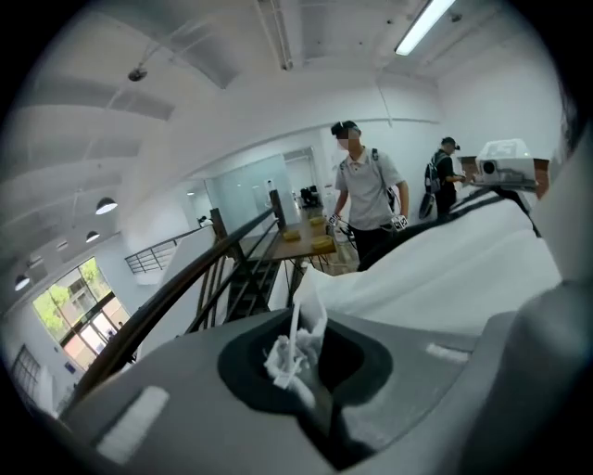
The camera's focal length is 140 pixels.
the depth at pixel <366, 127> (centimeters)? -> Maybe 186.9 centimeters.
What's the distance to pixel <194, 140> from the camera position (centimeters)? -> Around 201.2 centimeters.
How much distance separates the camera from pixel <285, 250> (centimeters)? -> I'd say 128.9 centimeters.
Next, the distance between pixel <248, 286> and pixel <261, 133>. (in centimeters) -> 237.3 centimeters
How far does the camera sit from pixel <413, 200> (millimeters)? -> I'd estimate 2338 millimeters.
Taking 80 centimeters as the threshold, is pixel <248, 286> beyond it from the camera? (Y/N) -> Y
